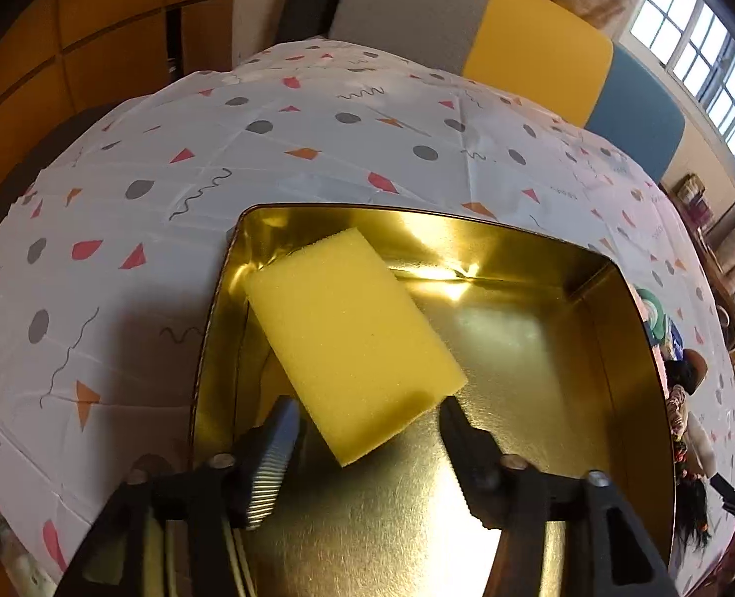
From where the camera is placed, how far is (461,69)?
0.622m

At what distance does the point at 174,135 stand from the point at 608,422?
501 mm

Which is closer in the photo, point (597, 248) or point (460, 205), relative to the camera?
point (460, 205)

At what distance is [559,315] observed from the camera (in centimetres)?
21.5

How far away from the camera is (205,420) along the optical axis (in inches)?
3.94

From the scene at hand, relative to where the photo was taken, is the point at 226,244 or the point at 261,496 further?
the point at 226,244

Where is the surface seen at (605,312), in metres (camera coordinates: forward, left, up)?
(0.197, -0.197, -0.008)

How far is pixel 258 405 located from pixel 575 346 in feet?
0.759

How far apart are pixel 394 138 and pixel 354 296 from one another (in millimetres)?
237

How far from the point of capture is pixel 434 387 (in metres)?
0.132

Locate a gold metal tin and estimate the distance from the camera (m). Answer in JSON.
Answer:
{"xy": [617, 349], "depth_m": 0.181}

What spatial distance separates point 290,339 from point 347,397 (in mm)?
36

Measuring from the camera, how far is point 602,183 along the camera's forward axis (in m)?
0.434

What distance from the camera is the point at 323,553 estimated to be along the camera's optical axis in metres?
0.110

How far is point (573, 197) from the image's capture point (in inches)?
14.17

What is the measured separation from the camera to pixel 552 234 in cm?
27.6

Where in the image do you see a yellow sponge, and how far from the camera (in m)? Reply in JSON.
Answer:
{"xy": [351, 337], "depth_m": 0.135}

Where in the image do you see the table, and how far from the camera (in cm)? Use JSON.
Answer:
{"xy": [124, 231], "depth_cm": 18.5}

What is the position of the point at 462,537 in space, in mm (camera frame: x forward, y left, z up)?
(123, -52, -128)

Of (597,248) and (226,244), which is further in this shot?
(597,248)
